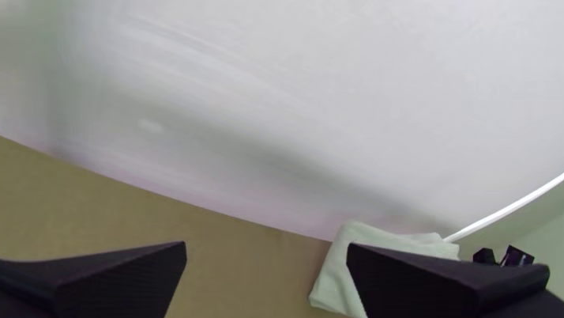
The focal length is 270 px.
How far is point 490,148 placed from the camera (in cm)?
47.4

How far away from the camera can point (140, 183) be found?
0.485 meters

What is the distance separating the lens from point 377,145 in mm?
454

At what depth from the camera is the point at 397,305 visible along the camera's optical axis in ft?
0.225

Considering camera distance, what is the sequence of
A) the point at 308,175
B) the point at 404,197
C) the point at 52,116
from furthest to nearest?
the point at 404,197 → the point at 308,175 → the point at 52,116

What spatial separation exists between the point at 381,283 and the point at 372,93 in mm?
329

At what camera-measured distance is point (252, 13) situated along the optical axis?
0.871 ft

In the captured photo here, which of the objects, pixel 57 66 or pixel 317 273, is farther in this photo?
pixel 317 273

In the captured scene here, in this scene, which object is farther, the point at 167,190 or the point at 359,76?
the point at 167,190

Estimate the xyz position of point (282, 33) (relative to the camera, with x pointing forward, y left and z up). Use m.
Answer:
(0.289, -0.002, 0.143)

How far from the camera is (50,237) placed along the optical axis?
0.906 ft

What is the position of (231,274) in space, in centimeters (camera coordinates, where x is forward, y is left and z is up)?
(43.3, 8.5, -19.7)

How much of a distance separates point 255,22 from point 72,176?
36.1 centimetres

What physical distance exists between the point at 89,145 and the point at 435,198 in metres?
0.787

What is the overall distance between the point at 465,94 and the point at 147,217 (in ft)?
1.822

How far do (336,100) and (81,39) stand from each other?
352 millimetres

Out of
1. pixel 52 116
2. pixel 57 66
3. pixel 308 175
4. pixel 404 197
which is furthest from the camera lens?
pixel 404 197

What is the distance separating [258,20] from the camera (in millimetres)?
273

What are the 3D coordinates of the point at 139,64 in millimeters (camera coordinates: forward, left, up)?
(296, 177, 123)

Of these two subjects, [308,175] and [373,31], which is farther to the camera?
[308,175]

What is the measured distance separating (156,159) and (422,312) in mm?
460

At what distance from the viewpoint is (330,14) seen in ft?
0.891

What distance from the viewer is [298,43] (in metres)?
0.301
